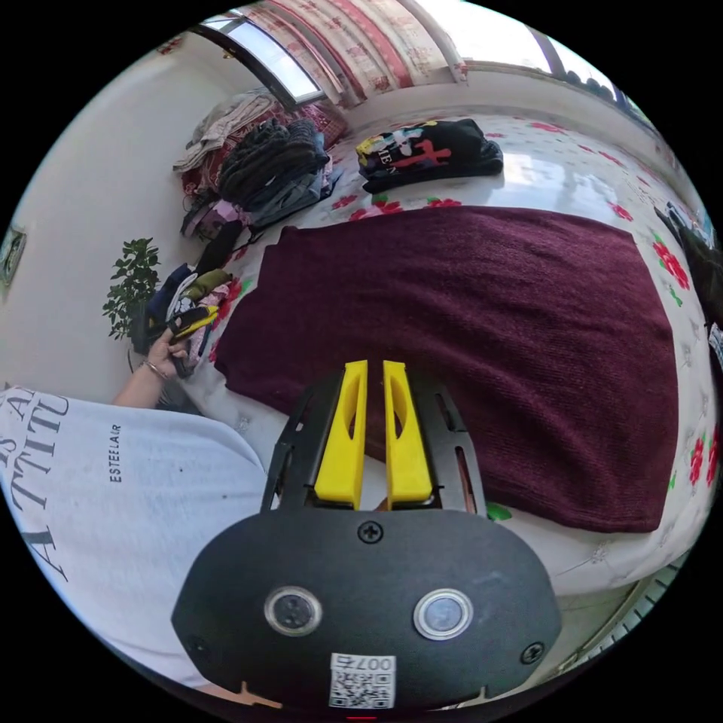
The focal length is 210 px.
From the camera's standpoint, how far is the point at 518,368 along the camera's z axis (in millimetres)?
207

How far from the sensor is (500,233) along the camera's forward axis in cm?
26.7

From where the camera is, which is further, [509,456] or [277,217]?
[277,217]

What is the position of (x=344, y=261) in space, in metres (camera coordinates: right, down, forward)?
(-0.034, -0.217, 0.390)

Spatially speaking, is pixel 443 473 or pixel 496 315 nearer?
pixel 443 473

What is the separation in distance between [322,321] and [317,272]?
0.137m

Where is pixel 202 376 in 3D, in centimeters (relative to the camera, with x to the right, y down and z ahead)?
(-46.1, 1.8, 51.4)

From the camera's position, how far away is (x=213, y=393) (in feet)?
1.506

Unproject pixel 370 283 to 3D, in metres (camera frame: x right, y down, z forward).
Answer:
(0.014, -0.147, 0.340)

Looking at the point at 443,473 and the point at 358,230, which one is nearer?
the point at 443,473

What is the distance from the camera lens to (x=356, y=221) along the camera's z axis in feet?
1.409

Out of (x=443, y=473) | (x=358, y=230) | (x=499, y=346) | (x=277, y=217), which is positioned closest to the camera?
(x=443, y=473)

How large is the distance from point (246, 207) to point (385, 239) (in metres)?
0.627

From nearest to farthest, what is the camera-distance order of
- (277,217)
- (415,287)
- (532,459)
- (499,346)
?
(532,459) < (499,346) < (415,287) < (277,217)

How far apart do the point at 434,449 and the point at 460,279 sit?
28.1 centimetres

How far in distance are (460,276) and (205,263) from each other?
3.669 feet

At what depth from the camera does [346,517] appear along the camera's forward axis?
4.8 cm

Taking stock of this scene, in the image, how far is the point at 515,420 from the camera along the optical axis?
0.191 metres

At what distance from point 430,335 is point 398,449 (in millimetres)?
220

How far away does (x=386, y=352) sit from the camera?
0.929ft

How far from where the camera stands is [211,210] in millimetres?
747

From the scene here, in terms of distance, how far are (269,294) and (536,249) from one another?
0.545 metres

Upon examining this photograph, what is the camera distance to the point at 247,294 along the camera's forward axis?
0.495 metres
